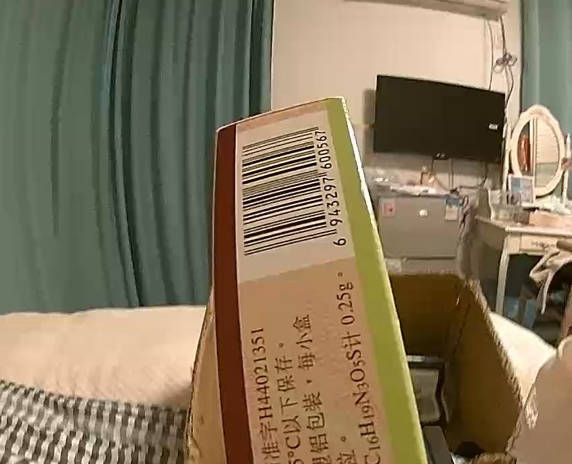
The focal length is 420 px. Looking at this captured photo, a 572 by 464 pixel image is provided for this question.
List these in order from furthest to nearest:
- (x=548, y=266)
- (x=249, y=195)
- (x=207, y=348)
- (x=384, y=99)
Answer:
(x=384, y=99) → (x=548, y=266) → (x=207, y=348) → (x=249, y=195)

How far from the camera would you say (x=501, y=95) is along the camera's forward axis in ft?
6.44

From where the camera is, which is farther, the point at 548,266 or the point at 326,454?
the point at 548,266

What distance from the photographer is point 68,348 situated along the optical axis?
1.874ft

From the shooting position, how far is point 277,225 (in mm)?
85

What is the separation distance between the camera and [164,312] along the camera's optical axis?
0.71 meters

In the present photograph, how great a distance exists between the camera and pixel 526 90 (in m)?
1.96

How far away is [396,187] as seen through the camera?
1.92 metres

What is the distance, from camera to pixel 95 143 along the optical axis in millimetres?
2039

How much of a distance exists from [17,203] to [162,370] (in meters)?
1.27

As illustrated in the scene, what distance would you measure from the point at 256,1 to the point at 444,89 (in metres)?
1.11

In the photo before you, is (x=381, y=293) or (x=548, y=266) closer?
(x=381, y=293)

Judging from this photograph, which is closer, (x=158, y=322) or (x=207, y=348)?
(x=207, y=348)

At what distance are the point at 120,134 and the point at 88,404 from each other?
2.04 m

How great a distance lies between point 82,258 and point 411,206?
5.204ft

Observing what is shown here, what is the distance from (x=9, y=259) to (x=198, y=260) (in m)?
1.18

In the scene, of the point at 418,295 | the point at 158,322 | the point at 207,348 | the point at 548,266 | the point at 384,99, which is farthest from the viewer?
the point at 384,99

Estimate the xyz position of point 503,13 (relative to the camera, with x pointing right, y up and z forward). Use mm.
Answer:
(1136, 1345, 1931)

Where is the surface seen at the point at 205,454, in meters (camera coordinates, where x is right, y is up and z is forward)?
(-0.065, -0.158, 0.269)

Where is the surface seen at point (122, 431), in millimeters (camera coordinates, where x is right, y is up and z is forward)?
(-192, -206, 400)

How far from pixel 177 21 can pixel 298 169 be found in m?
2.43

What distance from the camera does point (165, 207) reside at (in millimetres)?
2269

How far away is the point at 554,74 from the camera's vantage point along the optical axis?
1.90 meters
